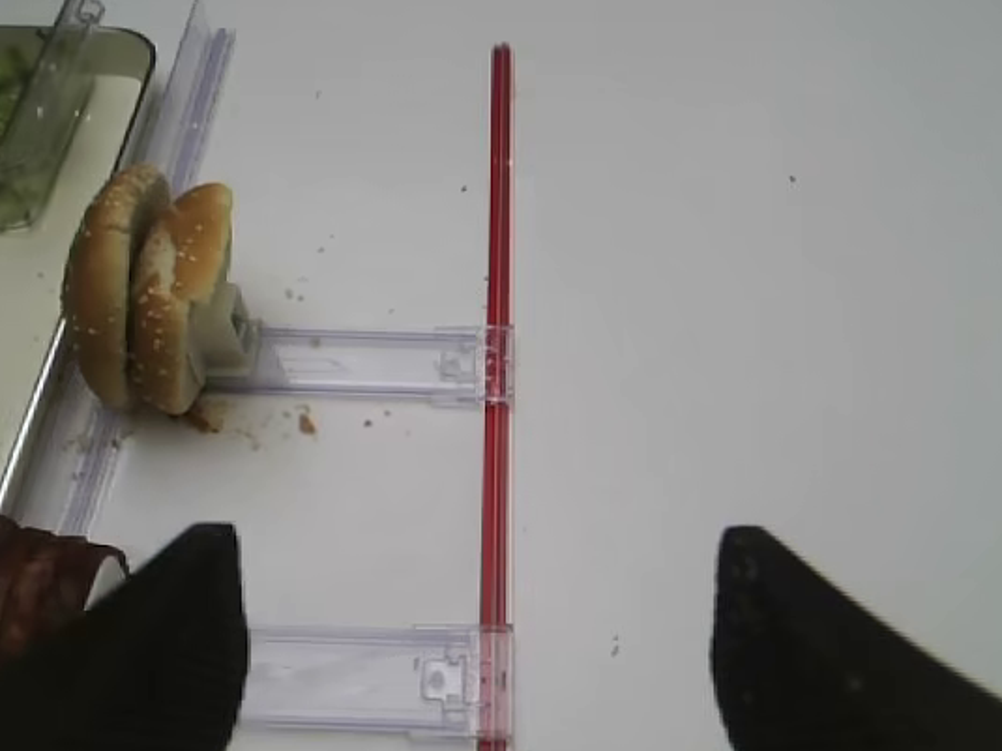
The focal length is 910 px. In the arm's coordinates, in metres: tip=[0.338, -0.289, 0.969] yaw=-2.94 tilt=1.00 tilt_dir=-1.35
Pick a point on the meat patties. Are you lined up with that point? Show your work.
Meat patties: at (8, 596)
Where the gripper would land, going straight down: below the picture
Offset right in the picture ≈ -0.145 m
Offset up in the picture ≈ 0.058 m
Picture right, in the arm's axes = (cos(yaw), sin(yaw)) = (cos(-2.94), sin(-2.94)) = (-0.980, -0.200)
Picture up, in the arm's axes = (-sin(yaw), cos(yaw)) = (0.200, -0.980)
Move = offset right * picture right + offset up * picture up = -0.145 * (-0.980, -0.200) + 0.058 * (0.200, -0.980) = (0.154, -0.028) m
Target = tip + move = (0.338, -0.289) + (0.154, -0.028) = (0.492, -0.317) m
Distance to move = sqrt(0.154^2 + (-0.028)^2) = 0.157 m
Lined up (within 0.02 m)? 0.157 >= 0.02, so no
